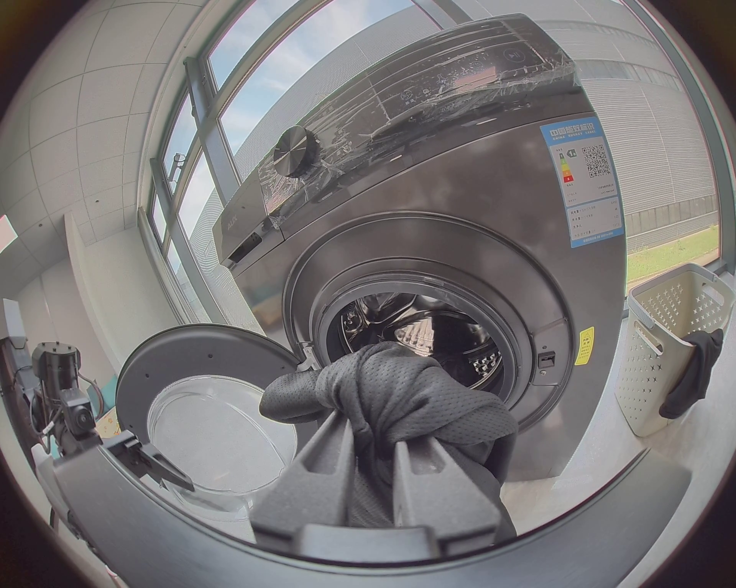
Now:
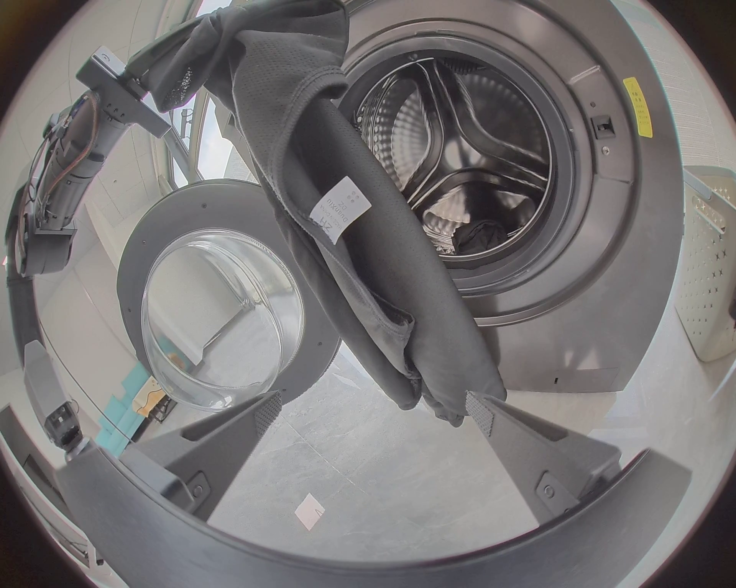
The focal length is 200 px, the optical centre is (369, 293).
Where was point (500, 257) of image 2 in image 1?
hidden
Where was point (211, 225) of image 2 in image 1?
[215, 373]
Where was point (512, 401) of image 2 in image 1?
[469, 489]
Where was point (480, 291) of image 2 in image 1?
hidden
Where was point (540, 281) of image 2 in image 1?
hidden
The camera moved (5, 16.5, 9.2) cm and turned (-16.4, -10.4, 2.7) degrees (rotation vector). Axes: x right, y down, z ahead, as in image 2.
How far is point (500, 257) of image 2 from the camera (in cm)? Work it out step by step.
In image 1: hidden, so can't triangulate
Depth ≈ 26.4 cm
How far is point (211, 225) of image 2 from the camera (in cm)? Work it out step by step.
In image 1: (215, 373)
Lens distortion: too large to triangulate
Depth ≈ 25.3 cm
